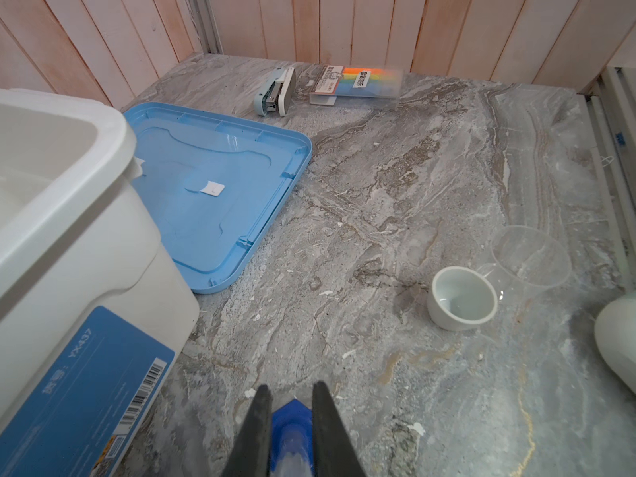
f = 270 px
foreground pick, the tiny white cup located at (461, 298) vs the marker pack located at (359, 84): The tiny white cup.
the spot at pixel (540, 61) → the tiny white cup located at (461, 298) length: 47.1 centimetres.
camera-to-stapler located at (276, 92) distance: 42.5 centimetres.
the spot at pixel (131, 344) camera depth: 15.5 centimetres.
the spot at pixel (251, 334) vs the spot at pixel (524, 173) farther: The spot at pixel (524, 173).
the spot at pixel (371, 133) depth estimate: 39.4 centimetres.
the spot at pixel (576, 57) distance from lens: 47.2 centimetres.
